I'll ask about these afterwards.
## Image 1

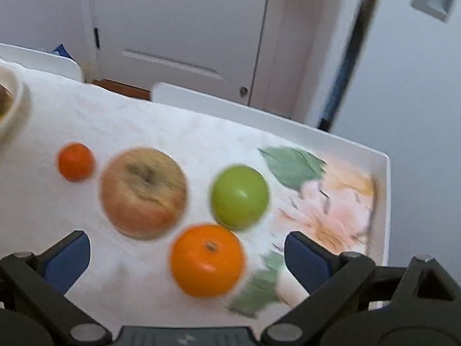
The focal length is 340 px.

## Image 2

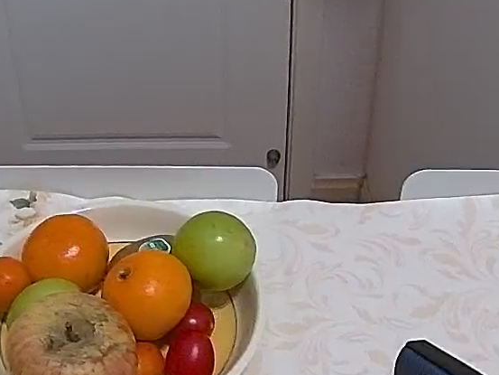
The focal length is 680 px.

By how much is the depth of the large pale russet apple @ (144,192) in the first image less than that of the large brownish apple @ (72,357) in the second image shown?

9.1 centimeters

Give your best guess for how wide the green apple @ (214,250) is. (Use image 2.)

Around 4.8 centimeters

